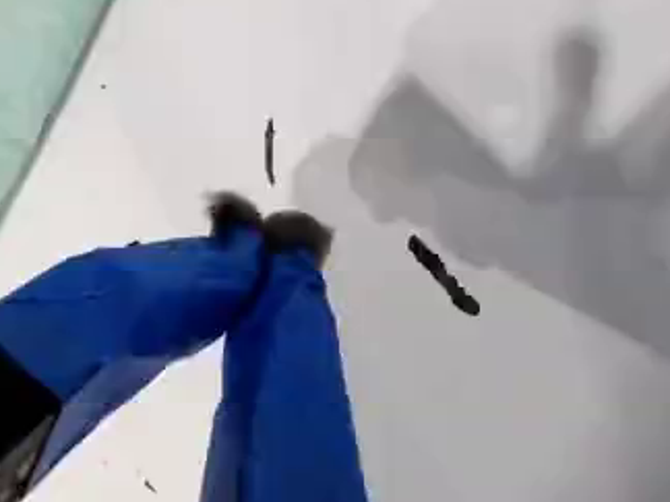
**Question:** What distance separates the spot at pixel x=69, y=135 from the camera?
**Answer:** Maybe 20.4 cm.

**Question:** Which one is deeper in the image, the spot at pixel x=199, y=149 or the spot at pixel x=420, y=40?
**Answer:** The spot at pixel x=199, y=149 is deeper.

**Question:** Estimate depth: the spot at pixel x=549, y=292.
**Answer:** About 13.8 cm from the camera.

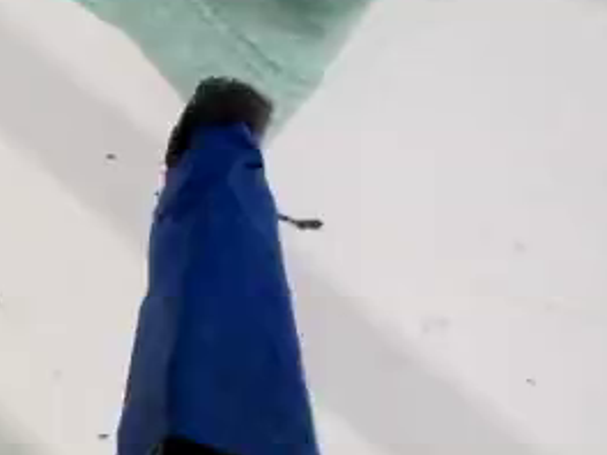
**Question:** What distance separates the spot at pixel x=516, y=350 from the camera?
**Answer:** Maybe 23.1 cm.

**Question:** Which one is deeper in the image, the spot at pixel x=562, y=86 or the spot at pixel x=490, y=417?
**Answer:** The spot at pixel x=490, y=417 is deeper.

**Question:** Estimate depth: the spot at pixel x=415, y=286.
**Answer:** About 23.4 cm from the camera.

